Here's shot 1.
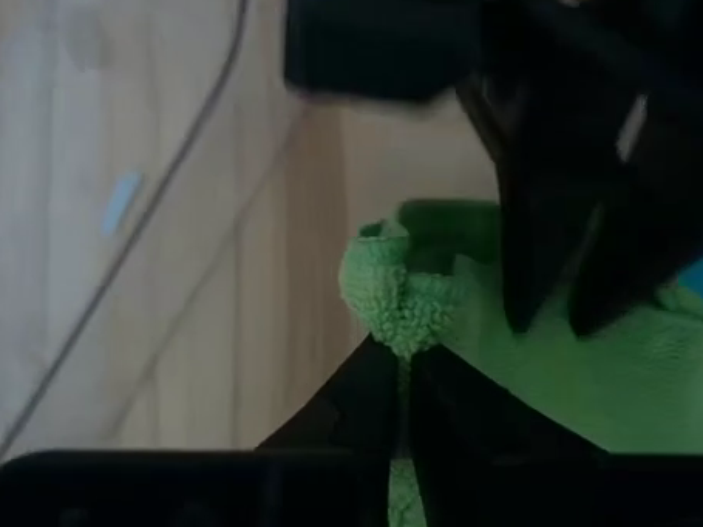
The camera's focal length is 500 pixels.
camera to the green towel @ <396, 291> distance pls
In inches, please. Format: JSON {"estimate_in": 3.9}
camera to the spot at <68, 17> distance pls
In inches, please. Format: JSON {"estimate_in": 9.1}
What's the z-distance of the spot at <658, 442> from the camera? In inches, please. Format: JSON {"estimate_in": 6.3}
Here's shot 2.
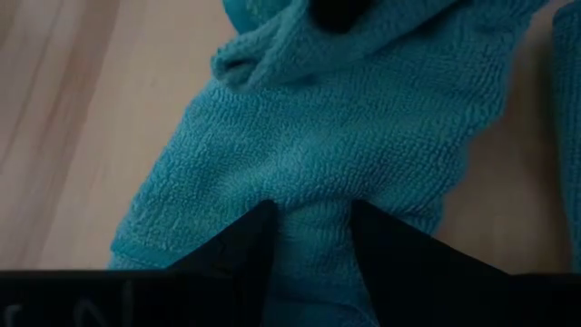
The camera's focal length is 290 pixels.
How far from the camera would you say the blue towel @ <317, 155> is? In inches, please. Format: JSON {"estimate_in": 4.2}
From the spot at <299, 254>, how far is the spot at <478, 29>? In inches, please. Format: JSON {"estimate_in": 4.0}
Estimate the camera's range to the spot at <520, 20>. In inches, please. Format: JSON {"estimate_in": 4.0}
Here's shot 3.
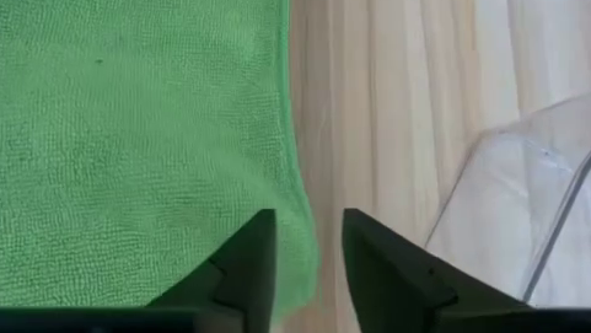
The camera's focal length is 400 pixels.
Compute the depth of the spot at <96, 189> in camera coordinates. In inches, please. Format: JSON {"estimate_in": 6.7}
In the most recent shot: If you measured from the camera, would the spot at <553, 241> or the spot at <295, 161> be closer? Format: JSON {"estimate": "spot at <295, 161>"}
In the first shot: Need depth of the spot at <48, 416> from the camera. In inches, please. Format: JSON {"estimate_in": 8.8}
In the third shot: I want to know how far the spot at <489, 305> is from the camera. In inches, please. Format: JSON {"estimate_in": 2.4}
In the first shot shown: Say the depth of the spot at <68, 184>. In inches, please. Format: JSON {"estimate_in": 8.9}
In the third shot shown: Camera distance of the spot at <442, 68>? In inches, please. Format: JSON {"estimate_in": 9.1}
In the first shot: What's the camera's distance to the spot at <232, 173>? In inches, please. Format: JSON {"estimate_in": 8.5}
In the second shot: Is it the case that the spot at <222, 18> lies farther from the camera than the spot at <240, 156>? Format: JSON {"estimate": true}
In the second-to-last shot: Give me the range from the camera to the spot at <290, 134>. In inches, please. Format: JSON {"estimate_in": 4.5}
